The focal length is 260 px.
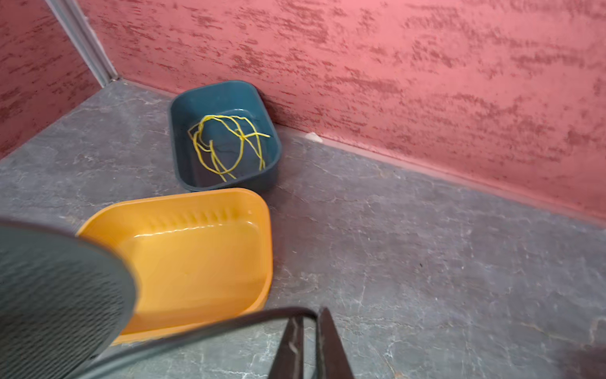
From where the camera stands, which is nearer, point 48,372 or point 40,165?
point 48,372

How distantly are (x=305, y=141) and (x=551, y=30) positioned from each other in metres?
0.369

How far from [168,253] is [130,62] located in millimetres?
489

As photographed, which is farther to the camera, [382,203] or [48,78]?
[48,78]

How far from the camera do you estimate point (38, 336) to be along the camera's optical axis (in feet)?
0.370

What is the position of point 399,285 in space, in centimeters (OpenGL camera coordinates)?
(13.0, -12.1, -36.4)

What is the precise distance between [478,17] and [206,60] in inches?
18.18

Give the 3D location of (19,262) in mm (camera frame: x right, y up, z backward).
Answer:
(-93, -22, -90)

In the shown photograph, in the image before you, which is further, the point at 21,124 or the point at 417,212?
the point at 21,124

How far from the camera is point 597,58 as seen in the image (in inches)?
11.25

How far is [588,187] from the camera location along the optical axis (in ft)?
1.315

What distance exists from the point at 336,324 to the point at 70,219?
43.8 centimetres

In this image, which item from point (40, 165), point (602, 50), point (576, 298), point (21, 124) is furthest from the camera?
point (21, 124)

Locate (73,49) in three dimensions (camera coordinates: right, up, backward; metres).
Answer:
(-0.530, 0.303, -0.604)

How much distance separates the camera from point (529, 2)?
27.2 cm

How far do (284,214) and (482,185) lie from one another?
0.341m

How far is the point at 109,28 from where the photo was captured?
1.865 ft

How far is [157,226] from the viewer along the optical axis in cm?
40.4

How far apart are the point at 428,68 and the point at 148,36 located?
54.5cm

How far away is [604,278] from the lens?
363 millimetres

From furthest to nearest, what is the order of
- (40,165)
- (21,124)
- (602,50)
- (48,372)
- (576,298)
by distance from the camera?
(21,124) → (40,165) → (576,298) → (602,50) → (48,372)

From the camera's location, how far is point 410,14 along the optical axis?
32.4 centimetres

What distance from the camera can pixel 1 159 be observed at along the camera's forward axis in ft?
1.662
